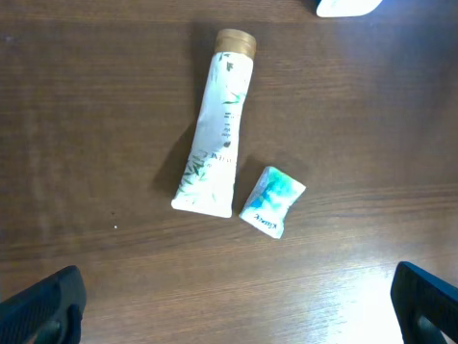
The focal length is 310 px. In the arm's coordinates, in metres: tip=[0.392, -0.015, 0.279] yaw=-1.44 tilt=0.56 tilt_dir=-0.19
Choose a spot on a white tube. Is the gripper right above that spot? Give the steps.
White tube: pixel (204, 196)
Spot straight below the gripper: (192, 216)
Gap right in the picture ~ 0.011 m
Gap up in the picture ~ 0.025 m
Picture right, in the arm's axes = (cos(yaw), sin(yaw)) = (cos(-1.44), sin(-1.44)) = (0.130, -0.991)
Picture up, in the arm's axes = (-sin(yaw), cos(yaw)) = (0.991, 0.130)
Move = gap right * picture right + gap up * picture up = 0.011 * (0.130, -0.991) + 0.025 * (0.991, 0.130) = (0.026, -0.008) m
Goal = tip + move = (0.392, -0.015) + (0.026, -0.008) = (0.418, -0.023) m
Length of the move = sqrt(0.026**2 + (-0.008)**2) = 0.027 m
Lined up (within 0.02 m)? 0.027 >= 0.02, so no
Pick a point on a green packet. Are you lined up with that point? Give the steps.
Green packet: pixel (276, 191)
Spot straight below the gripper: (192, 216)
Gap right in the picture ~ 0.094 m
Gap up in the picture ~ 0.031 m
Picture right, in the arm's axes = (cos(yaw), sin(yaw)) = (cos(-1.44), sin(-1.44)) = (0.130, -0.991)
Picture up, in the arm's axes = (-sin(yaw), cos(yaw)) = (0.991, 0.130)
Move = gap right * picture right + gap up * picture up = 0.094 * (0.130, -0.991) + 0.031 * (0.991, 0.130) = (0.043, -0.089) m
Goal = tip + move = (0.392, -0.015) + (0.043, -0.089) = (0.435, -0.104) m
Length of the move = sqrt(0.043**2 + (-0.089)**2) = 0.099 m
Lined up (within 0.02 m)? 0.099 >= 0.02, so no
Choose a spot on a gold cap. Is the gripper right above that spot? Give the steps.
Gold cap: pixel (234, 40)
Spot straight below the gripper: (192, 216)
Gap right in the picture ~ 0.039 m
Gap up in the picture ~ 0.198 m
Picture right, in the arm's axes = (cos(yaw), sin(yaw)) = (cos(-1.44), sin(-1.44)) = (0.130, -0.991)
Picture up, in the arm's axes = (-sin(yaw), cos(yaw)) = (0.991, 0.130)
Move = gap right * picture right + gap up * picture up = 0.039 * (0.130, -0.991) + 0.198 * (0.991, 0.130) = (0.201, -0.013) m
Goal = tip + move = (0.392, -0.015) + (0.201, -0.013) = (0.593, -0.028) m
Length of the move = sqrt(0.201**2 + (-0.013)**2) = 0.201 m
Lined up (within 0.02 m)? 0.201 >= 0.02, so no
